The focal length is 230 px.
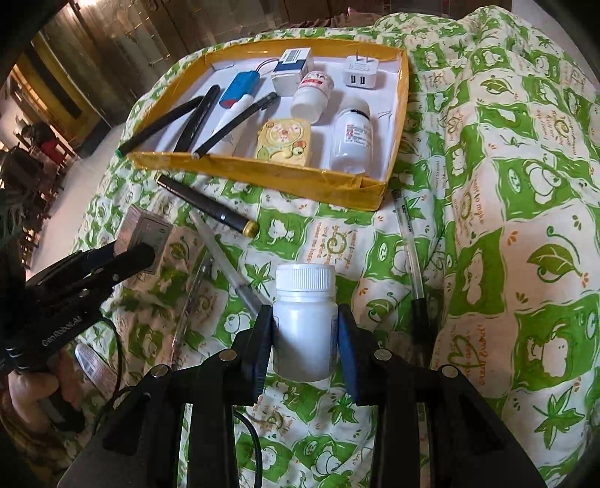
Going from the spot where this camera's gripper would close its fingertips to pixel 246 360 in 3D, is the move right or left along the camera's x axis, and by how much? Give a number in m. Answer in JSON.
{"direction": "left", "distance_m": 0.021}

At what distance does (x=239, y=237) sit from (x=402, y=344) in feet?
0.480

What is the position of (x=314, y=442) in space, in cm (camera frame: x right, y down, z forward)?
(0.9, 12.6, 11.6)

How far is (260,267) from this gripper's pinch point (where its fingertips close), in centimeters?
5.7

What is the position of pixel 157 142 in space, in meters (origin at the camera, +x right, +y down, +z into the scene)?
(-0.204, -0.157, 0.250)

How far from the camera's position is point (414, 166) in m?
0.177

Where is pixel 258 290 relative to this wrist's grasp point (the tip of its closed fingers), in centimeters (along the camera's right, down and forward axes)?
(-3.2, -1.0, 3.3)

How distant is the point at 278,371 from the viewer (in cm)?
10.5

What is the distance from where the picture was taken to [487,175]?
0.276 ft

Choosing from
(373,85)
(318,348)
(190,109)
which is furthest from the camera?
(190,109)

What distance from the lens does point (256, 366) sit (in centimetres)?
7.5

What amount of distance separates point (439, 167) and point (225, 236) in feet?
0.632

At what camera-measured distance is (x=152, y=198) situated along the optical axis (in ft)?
0.716

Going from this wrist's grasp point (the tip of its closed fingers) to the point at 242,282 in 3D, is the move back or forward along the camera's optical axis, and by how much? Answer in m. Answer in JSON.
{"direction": "forward", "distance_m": 0.037}

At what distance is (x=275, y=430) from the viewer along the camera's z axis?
4.96 inches

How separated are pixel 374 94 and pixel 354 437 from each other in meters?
0.318

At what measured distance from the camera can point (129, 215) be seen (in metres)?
0.140

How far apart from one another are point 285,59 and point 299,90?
0.259 ft

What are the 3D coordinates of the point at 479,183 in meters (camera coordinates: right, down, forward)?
(0.093, -0.037, 0.090)

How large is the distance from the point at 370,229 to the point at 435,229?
51mm

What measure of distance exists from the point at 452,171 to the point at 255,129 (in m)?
0.192

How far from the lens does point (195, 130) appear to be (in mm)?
230

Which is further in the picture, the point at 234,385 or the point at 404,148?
the point at 404,148

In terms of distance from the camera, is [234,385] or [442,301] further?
[442,301]

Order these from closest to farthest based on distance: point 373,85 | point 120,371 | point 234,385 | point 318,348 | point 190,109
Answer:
point 234,385, point 318,348, point 120,371, point 373,85, point 190,109

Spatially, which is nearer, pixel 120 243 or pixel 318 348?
pixel 318 348

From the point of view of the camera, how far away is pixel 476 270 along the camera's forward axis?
0.084m
